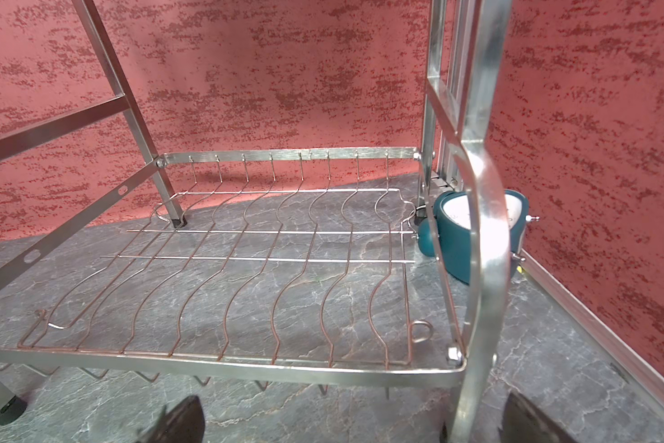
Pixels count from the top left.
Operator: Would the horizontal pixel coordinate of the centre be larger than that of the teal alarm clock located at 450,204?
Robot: No.
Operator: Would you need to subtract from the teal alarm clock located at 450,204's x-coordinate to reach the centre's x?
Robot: Yes.
